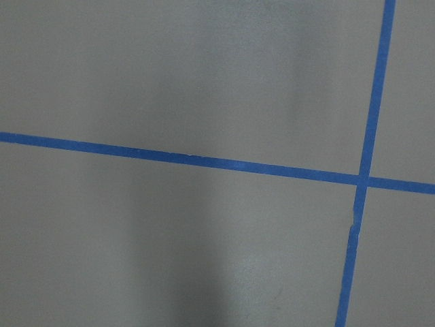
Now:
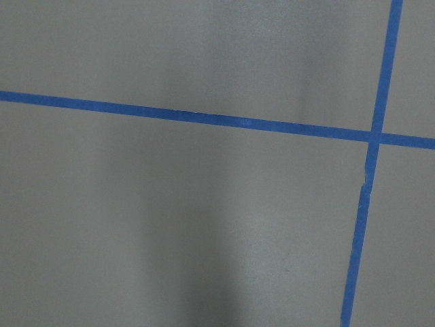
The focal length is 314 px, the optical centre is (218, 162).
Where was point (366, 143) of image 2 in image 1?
[354, 186]
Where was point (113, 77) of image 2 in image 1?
[110, 120]
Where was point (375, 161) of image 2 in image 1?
[363, 203]
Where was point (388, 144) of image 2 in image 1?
[375, 187]
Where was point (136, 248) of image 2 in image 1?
[132, 286]
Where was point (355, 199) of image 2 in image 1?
[344, 239]
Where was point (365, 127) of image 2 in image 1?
[353, 170]
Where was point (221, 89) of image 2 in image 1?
[215, 133]
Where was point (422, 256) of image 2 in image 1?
[408, 294]
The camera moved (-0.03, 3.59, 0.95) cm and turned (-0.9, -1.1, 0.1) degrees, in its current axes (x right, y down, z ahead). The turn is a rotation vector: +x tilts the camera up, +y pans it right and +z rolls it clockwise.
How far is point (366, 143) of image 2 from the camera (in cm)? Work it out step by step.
Same point in image 1: (354, 186)
Lens distortion: small
With the camera's turn undone = (354, 186) rotated by (0.9, 1.1, -0.1) degrees = (361, 181)
Shift in y = 181 - 143 = 38 px
Pixels from centre = 181 - 162 = 19 px
Depth = (focal length * move down - pixels from centre * move ahead) / shift = (314 * 3.59 - 19 * 0.95) / 38 = (1127.26 - 18.05) / 38 = 1109.21 / 38 = 29.2 cm
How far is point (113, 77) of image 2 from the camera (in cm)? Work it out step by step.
Same point in image 1: (110, 120)
Lens distortion: small
With the camera's turn undone = (110, 120) rotated by (0.9, 1.1, -0.1) degrees = (116, 115)
Shift in y = 115 - 77 = 38 px
Pixels from centre = 115 - 162 = -47 px
Depth = (focal length * move down - pixels from centre * move ahead) / shift = (314 * 3.59 - (-47) * 0.95) / 38 = (1127.26 - (-44.65)) / 38 = 1171.91 / 38 = 30.8 cm
